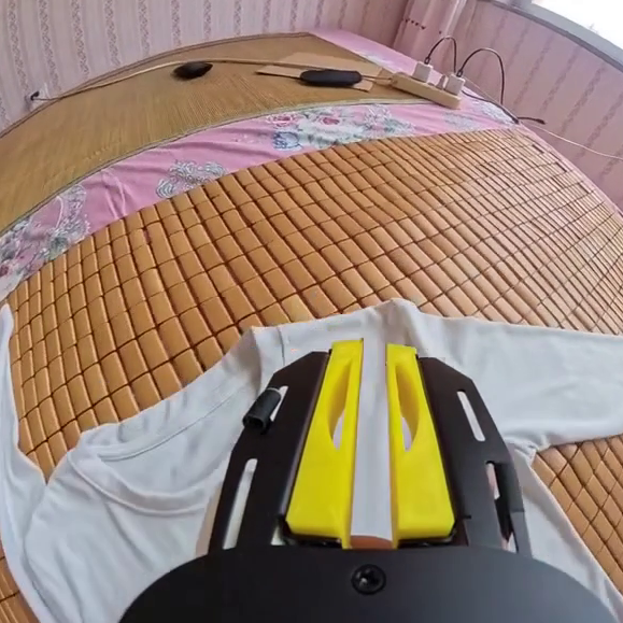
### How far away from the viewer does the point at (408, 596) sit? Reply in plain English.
The point at (408, 596) sits about 36 mm away.

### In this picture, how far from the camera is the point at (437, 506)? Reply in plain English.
That's 55 mm.

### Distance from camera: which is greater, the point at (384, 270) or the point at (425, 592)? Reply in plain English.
The point at (384, 270) is the farther one.

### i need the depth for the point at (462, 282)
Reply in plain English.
Maybe 351 mm.

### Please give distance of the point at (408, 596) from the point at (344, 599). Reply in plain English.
About 11 mm, straight-line.

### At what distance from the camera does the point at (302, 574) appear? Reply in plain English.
The point at (302, 574) sits about 43 mm away.

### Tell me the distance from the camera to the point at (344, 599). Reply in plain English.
I'd say 38 mm.

